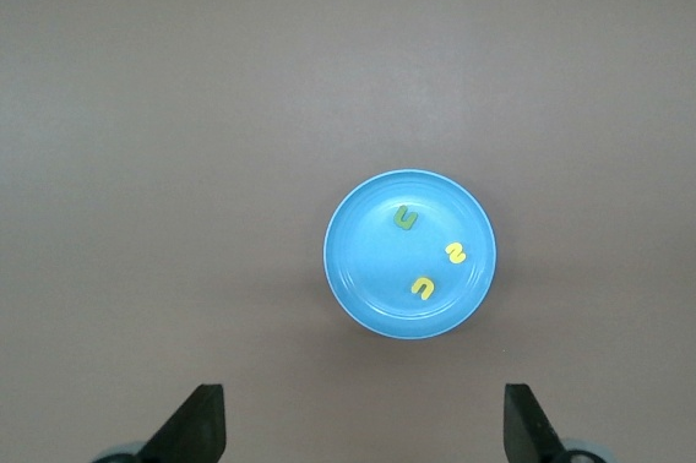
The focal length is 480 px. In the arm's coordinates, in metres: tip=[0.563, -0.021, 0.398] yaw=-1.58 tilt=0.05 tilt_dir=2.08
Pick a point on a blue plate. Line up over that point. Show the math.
Blue plate: pixel (369, 260)
Spot straight below the gripper: (402, 229)
Error right in the image: about -0.040 m
Error up in the image: about -0.036 m
Image right, in the arm's axes = (cos(yaw), sin(yaw)) = (cos(-1.58), sin(-1.58)) = (-0.009, -1.000)
Image up, in the arm's axes = (-sin(yaw), cos(yaw)) = (1.000, -0.009)
Move = error right * image right + error up * image up = -0.040 * (-0.009, -1.000) + (-0.036) * (1.000, -0.009) = (-0.036, 0.040) m
New position = tip + move = (0.563, -0.021) + (-0.036, 0.040) = (0.527, 0.019) m
Length of the move = sqrt((-0.036)^2 + 0.040^2) = 0.054 m
Lined up already (within 0.02 m)? 0.054 >= 0.02, so no
